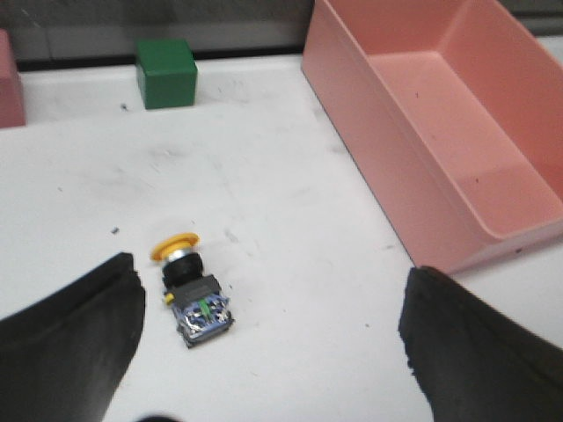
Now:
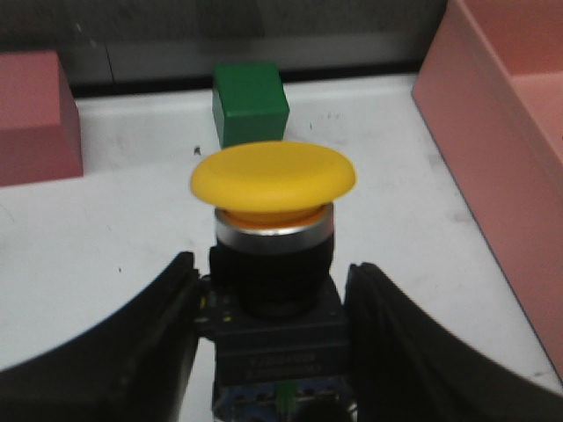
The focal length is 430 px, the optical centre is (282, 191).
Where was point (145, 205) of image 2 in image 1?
[81, 146]
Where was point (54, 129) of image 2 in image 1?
[4, 79]
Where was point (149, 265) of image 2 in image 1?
[86, 187]
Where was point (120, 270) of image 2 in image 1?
[60, 190]
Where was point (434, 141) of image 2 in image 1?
[318, 99]
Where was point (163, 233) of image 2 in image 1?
[97, 166]
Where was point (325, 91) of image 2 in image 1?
[230, 65]
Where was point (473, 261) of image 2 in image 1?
[346, 179]
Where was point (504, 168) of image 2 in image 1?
[357, 102]
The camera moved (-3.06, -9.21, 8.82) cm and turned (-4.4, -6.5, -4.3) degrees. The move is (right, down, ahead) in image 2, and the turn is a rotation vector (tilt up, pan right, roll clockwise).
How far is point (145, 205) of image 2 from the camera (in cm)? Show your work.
Match in image 1: (81, 146)
Lens distortion: small
Without the rotation = (81, 146) rotated by (4.4, 6.5, 4.3) degrees = (141, 102)
Disparity in y = 102 - 205 = -103 px
Pixels from centre = 102 - 191 = -89 px
Depth = (focal length × move down - pixels from centre × move ahead) / disparity = (430 × (-9.21) - (-89) × 8.82) / (-103) = (-3960.3 - (-784.98)) / (-103) = -3175.32 / (-103) = 30.8 cm
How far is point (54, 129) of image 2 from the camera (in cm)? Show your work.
Match in image 1: (4, 79)
Lens distortion: small
Without the rotation = (4, 79) rotated by (4.4, 6.5, 4.3) degrees = (73, 33)
Disparity in y = 33 - 129 = -96 px
Pixels from centre = 33 - 191 = -158 px
Depth = (focal length × move down - pixels from centre × move ahead) / disparity = (430 × (-9.21) - (-158) × 8.82) / (-96) = (-3960.3 - (-1393.56)) / (-96) = -2566.74 / (-96) = 26.7 cm
